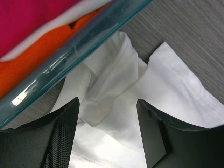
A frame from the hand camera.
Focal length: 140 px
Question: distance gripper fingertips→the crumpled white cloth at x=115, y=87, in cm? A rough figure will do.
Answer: About 2 cm from the crumpled white cloth at x=115, y=87.

